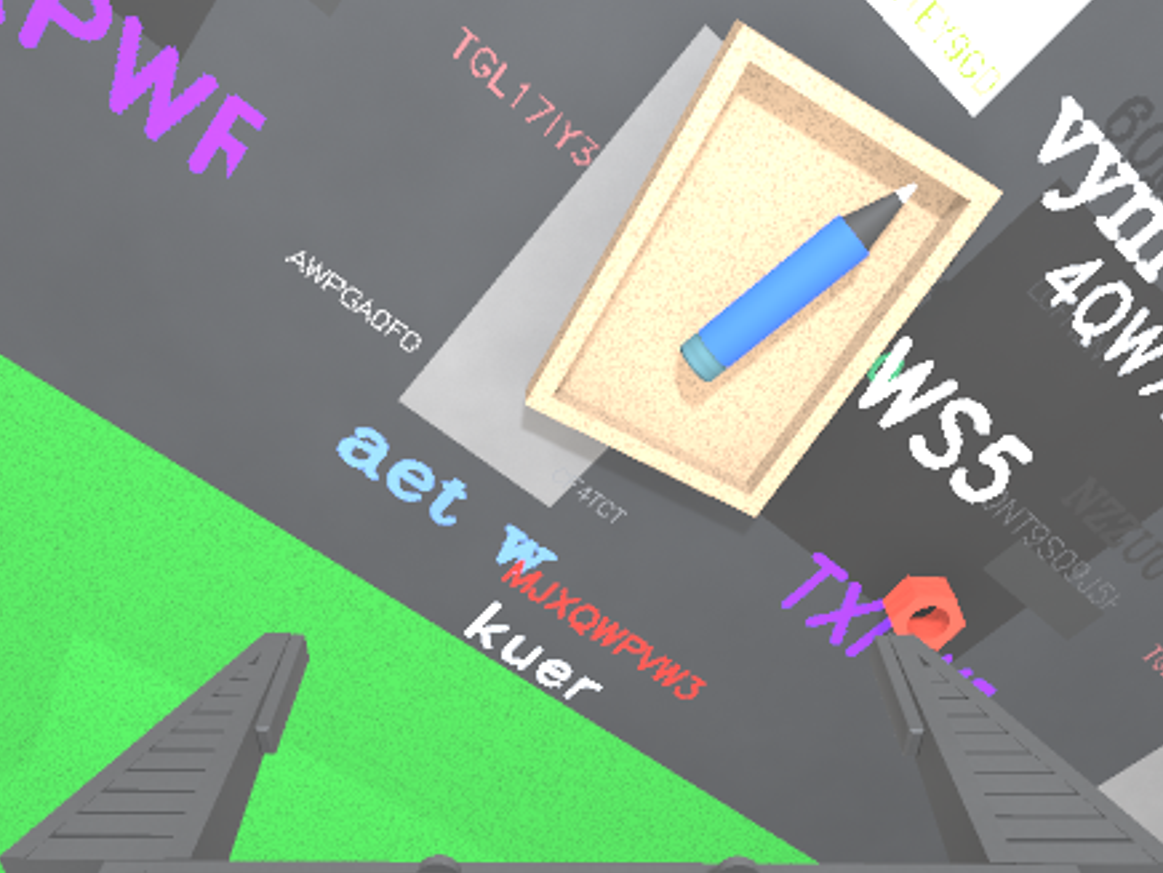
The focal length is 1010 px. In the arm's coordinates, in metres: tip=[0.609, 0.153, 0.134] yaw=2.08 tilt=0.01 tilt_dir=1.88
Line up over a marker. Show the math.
Marker: pixel (790, 286)
Going straight down, the gripper lands at: (580, 261)
Error right in the image ≈ 0.066 m
Error up in the image ≈ -0.003 m
Image right, in the arm's axes = (cos(yaw), sin(yaw)) = (cos(2.08), sin(2.08)) = (-0.487, 0.873)
Image up, in the arm's axes = (-sin(yaw), cos(yaw)) = (-0.873, -0.487)
Move = error right · image right + error up · image up = 0.066 · (-0.487, 0.873) + (-0.003) · (-0.873, -0.487) = (-0.030, 0.059) m
Goal = tip + move = (0.609, 0.153) + (-0.030, 0.059) = (0.579, 0.212) m
Distance to move = √((-0.030)² + 0.059²) = 0.066 m
Lined up before moving (within 0.02 m)? 0.066 ≥ 0.02, so no
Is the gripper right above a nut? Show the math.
Nut: pixel (924, 596)
Going straight down, the gripper lands at: (580, 261)
Error right in the image ≈ 0.132 m
Error up in the image ≈ -0.126 m
Image right, in the arm's axes = (cos(yaw), sin(yaw)) = (cos(2.08), sin(2.08)) = (-0.487, 0.873)
Image up, in the arm's axes = (-sin(yaw), cos(yaw)) = (-0.873, -0.487)
Move = error right · image right + error up · image up = 0.132 · (-0.487, 0.873) + (-0.126) · (-0.873, -0.487) = (0.046, 0.177) m
Goal = tip + move = (0.609, 0.153) + (0.046, 0.177) = (0.655, 0.330) m
Distance to move = √(0.046² + 0.177²) = 0.183 m
Lined up (within 0.02 m)? 0.183 ≥ 0.02, so no
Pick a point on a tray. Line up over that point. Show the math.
Tray: pixel (726, 233)
Going straight down, the gripper lands at: (580, 261)
Error right in the image ≈ 0.047 m
Error up in the image ≈ 0.010 m
Image right, in the arm's axes = (cos(yaw), sin(yaw)) = (cos(2.08), sin(2.08)) = (-0.487, 0.873)
Image up, in the arm's axes = (-sin(yaw), cos(yaw)) = (-0.873, -0.487)
Move = error right · image right + error up · image up = 0.047 · (-0.487, 0.873) + 0.010 · (-0.873, -0.487) = (-0.032, 0.036) m
Goal = tip + move = (0.609, 0.153) + (-0.032, 0.036) = (0.577, 0.189) m
Distance to move = √((-0.032)² + 0.036²) = 0.048 m
Lined up before moving (within 0.02 m)? 0.048 ≥ 0.02, so no
